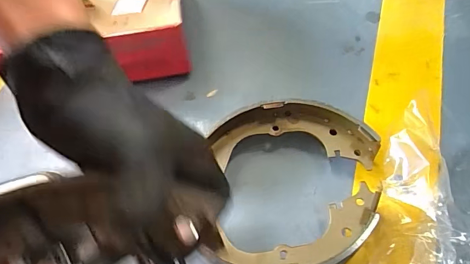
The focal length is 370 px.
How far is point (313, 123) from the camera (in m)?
0.471
